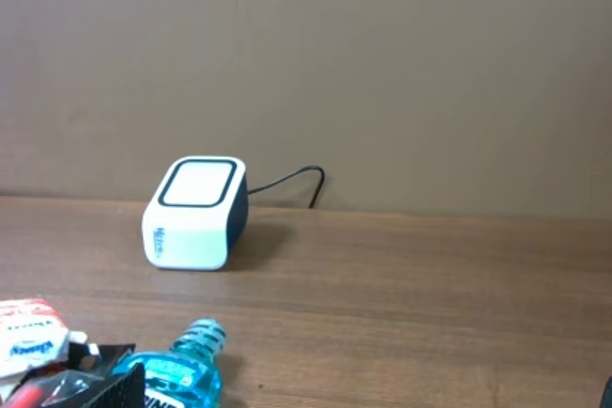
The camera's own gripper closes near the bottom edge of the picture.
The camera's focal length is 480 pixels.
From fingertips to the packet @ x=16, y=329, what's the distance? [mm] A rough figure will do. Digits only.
341
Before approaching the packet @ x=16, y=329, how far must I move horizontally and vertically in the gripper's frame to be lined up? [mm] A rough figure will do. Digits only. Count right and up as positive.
(-248, -132)
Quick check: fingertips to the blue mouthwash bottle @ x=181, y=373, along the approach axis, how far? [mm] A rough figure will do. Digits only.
166
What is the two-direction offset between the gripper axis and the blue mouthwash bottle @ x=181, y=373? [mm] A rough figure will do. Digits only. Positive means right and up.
(-124, -145)
